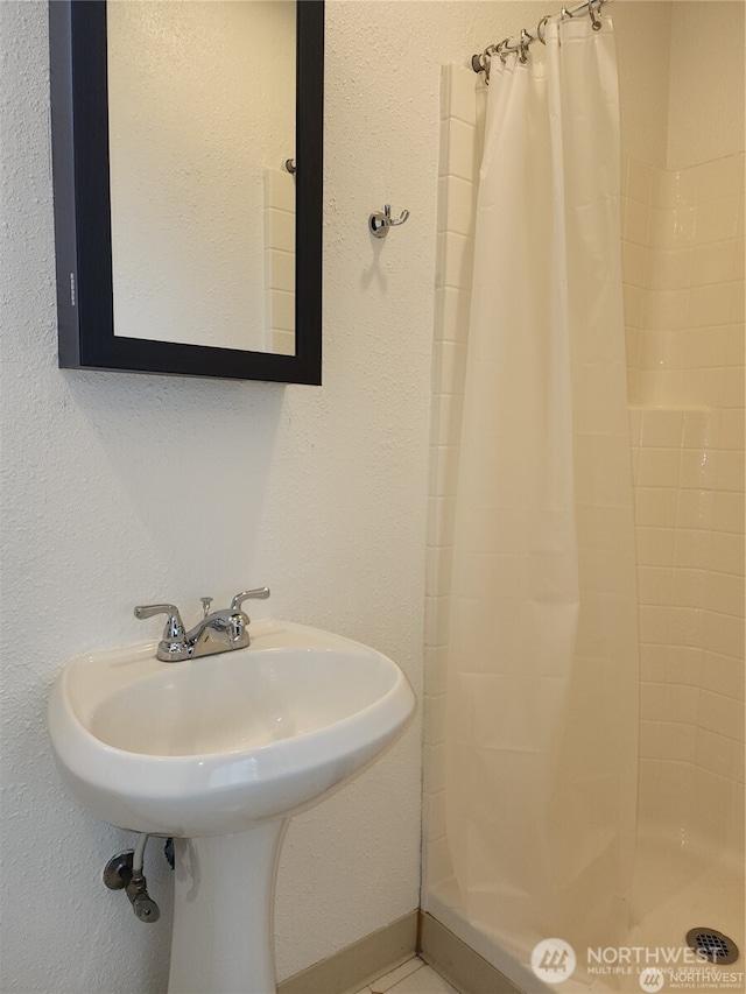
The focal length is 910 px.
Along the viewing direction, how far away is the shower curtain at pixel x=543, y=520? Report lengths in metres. 1.642 metres
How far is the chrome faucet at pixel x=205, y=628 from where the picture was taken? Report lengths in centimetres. 141.4 centimetres
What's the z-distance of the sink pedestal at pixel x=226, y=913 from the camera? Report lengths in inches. 52.6 inches
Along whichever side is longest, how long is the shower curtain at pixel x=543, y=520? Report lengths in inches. 67.2 inches
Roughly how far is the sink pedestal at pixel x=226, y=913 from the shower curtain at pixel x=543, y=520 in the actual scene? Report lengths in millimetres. 834 millimetres
